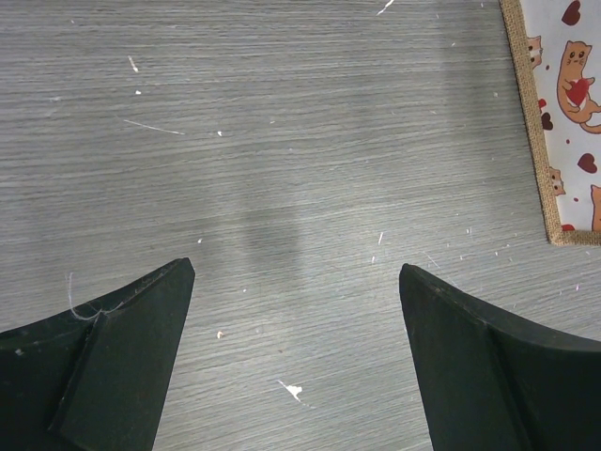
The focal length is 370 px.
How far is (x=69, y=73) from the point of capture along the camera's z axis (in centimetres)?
21.9

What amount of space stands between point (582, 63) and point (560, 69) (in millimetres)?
15

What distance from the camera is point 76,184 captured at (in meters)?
0.222

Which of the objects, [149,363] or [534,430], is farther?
[149,363]

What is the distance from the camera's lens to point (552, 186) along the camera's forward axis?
0.971 ft

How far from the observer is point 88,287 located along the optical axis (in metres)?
0.226

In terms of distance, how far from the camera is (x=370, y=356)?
0.270 metres

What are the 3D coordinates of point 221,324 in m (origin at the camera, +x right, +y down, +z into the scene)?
(-0.053, 0.065, 0.245)

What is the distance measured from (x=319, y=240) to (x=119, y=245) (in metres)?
0.130

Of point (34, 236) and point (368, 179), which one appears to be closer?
point (34, 236)

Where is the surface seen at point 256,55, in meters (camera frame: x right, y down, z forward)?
(-0.029, -0.114, 0.243)

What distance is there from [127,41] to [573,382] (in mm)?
265

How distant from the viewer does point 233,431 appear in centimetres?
25.0

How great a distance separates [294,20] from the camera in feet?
0.813

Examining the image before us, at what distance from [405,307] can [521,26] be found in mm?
257

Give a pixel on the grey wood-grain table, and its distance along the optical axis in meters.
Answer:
(282, 141), 0.250 meters

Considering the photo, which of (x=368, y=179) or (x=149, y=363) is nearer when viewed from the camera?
(x=149, y=363)

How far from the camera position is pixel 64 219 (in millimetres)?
222
